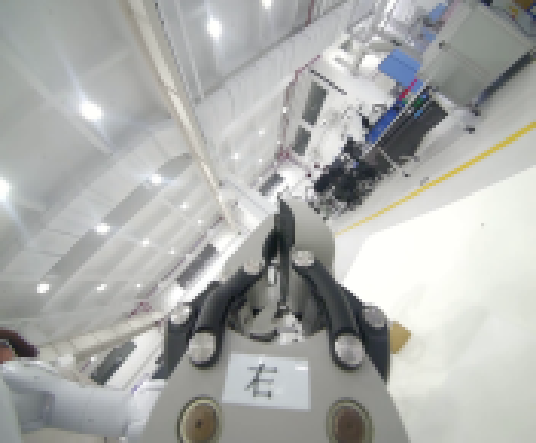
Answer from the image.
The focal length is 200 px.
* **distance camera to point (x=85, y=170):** 2.98 meters
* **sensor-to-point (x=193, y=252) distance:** 7.11 meters
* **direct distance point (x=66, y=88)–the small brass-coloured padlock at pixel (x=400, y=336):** 3.72 meters
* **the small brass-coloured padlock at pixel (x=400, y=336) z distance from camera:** 0.30 meters
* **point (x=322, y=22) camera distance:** 4.82 meters
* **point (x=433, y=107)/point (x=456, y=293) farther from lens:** Point (x=433, y=107)
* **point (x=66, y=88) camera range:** 2.15 meters
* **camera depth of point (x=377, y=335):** 0.07 meters
